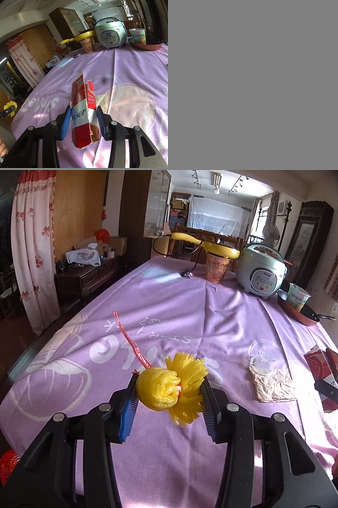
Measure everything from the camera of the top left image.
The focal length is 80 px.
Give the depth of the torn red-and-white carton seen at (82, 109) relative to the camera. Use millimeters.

Estimated at 102 mm.

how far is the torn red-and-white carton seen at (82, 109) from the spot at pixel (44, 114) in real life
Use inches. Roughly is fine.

It's about 9 in.

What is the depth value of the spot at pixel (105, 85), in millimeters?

Somewhere near 251 mm.

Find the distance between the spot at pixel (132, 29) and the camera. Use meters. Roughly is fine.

About 0.34 m.

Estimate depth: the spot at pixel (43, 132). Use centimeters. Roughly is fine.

About 6 cm.

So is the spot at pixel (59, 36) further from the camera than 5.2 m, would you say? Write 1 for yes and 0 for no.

0

